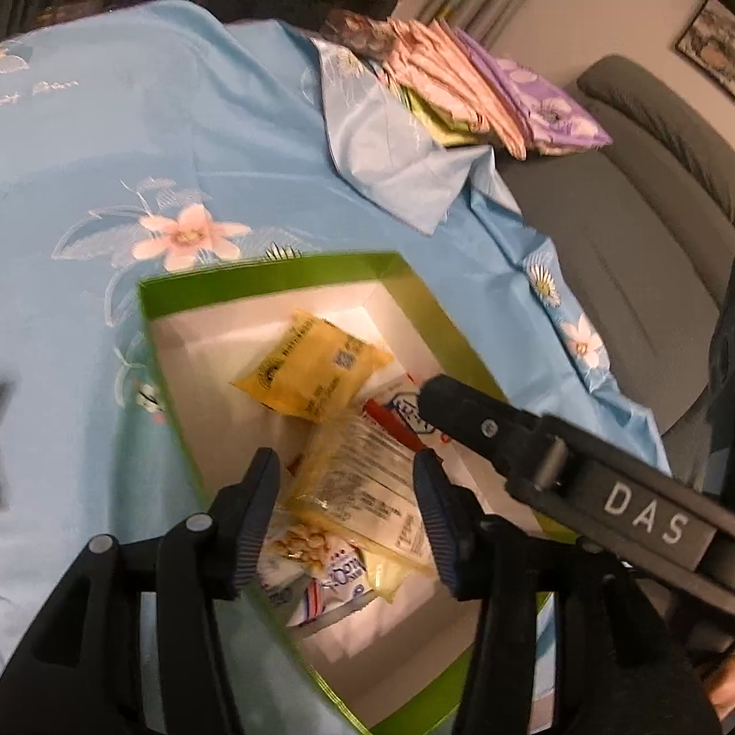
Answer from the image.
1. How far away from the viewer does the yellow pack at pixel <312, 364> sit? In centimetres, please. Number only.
22.0
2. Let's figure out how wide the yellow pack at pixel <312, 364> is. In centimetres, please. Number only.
6.1
